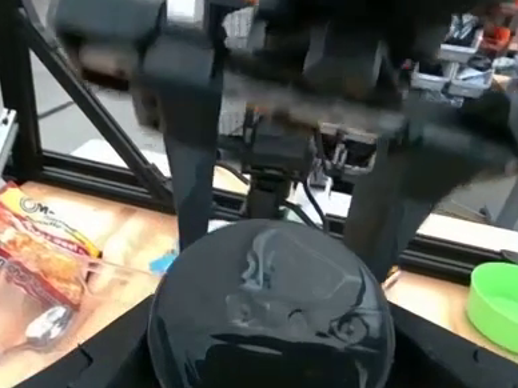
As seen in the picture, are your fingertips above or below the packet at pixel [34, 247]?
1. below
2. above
1. below
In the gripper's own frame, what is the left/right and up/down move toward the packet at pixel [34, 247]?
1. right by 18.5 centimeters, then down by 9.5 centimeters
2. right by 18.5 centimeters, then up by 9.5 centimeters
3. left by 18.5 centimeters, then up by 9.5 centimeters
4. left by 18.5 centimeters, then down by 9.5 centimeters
4. left by 18.5 centimeters, then down by 9.5 centimeters
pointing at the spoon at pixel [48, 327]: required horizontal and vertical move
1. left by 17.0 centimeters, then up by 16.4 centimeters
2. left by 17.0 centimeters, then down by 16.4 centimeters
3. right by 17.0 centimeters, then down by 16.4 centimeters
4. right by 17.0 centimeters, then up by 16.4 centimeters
2. left by 17.0 centimeters, then down by 16.4 centimeters
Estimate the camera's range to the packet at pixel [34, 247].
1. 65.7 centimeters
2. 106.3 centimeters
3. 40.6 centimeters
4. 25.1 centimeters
3. 40.6 centimeters
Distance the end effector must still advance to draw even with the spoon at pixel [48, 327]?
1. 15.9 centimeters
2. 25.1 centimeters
2. 25.1 centimeters
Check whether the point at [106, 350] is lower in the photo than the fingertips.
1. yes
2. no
1. yes
